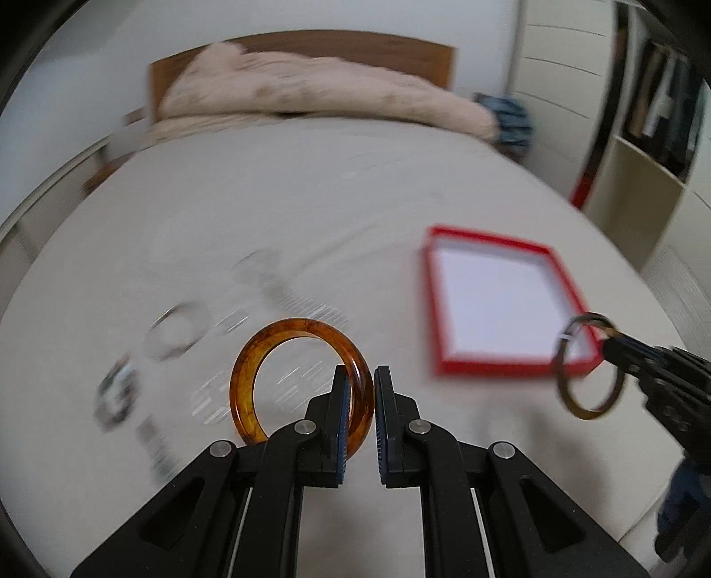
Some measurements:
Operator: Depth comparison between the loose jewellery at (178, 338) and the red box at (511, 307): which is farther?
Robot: That would be the red box.
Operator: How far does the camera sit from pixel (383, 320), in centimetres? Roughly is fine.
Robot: Roughly 27 centimetres from the viewpoint.
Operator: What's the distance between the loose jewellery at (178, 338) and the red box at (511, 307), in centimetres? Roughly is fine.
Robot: It comes to 37 centimetres.
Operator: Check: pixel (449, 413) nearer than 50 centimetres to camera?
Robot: yes
